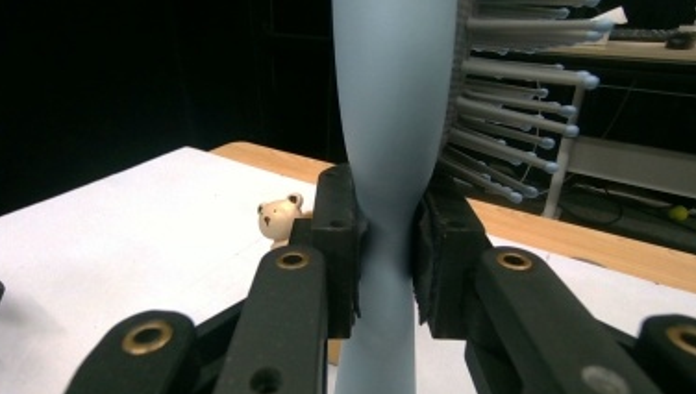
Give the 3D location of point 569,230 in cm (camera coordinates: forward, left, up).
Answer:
(42.6, -23.5, -3.5)

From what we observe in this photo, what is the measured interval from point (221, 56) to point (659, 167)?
5.178 ft

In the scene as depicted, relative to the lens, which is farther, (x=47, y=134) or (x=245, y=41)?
(x=245, y=41)

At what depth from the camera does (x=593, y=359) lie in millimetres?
50

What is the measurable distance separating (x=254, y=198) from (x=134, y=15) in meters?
0.974

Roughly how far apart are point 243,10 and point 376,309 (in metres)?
1.452

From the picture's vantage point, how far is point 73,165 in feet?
3.619

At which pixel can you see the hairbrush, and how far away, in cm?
(393, 113), 7.4 cm

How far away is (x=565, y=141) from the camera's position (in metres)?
1.461

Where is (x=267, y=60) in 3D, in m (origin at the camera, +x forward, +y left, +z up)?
(1.424, 0.287, 0.489)

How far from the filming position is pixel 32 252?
0.374 meters

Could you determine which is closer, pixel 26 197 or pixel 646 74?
pixel 646 74

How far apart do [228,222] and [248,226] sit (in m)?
0.024

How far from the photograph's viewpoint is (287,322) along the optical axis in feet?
0.191

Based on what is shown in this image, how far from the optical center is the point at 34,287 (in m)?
0.331

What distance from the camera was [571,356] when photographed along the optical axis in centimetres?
5.1

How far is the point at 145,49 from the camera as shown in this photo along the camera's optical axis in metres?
1.177

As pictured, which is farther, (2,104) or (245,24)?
(245,24)
